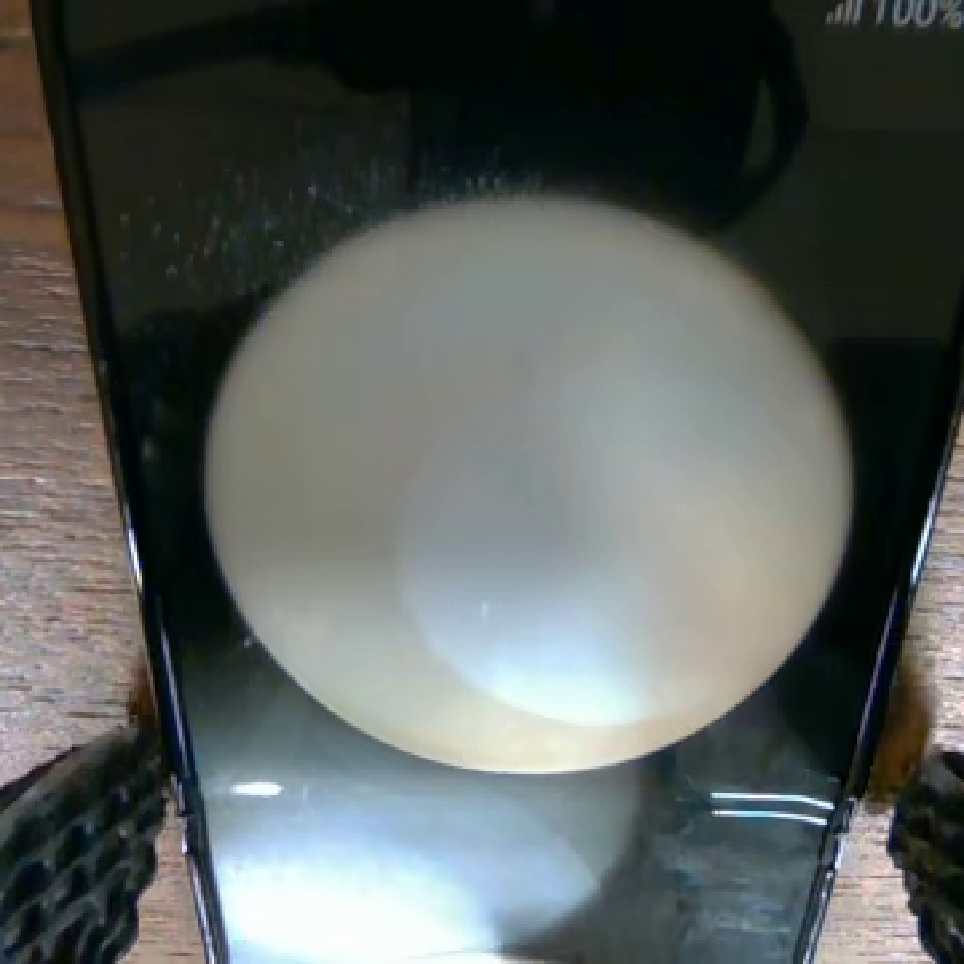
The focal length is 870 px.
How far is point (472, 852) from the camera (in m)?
0.097
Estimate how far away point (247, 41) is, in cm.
6.5
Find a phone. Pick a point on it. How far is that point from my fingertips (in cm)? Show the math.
Where the fingertips would meet: at (539, 791), depth ≈ 9.5 cm
Phone: at (799, 124), depth ≈ 6.7 cm
Forward = object depth - fingertip depth = 6.7 - 9.5 = -2.8 cm
Right of the fingertips ≈ 2.0 cm
Down from the fingertips ≈ -6.1 cm
Distance = sqrt(forward^2 + right^2 + down^2) = sqrt((-2.8)^2 + 2.0^2 + (-6.1)^2) = 7.0 cm
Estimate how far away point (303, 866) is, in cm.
9.8
